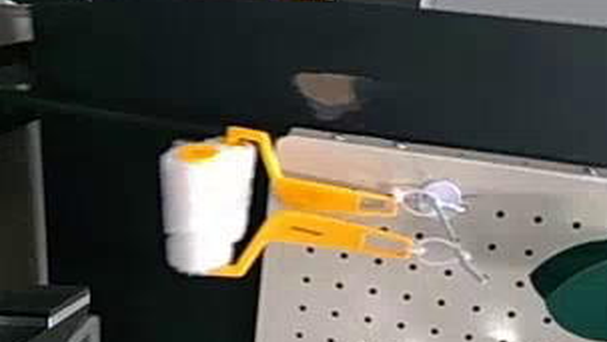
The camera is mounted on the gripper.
the rollers seen at [207, 207] vs the surface at [223, 121] closest: The rollers seen at [207, 207].
the surface at [313, 25] vs the surface at [51, 209] closest: The surface at [313, 25].
the surface at [453, 261] vs the surface at [161, 229] closest: The surface at [453, 261].
measured distance the surface at [51, 209] to the rollers seen at [207, 207]: 0.305m.
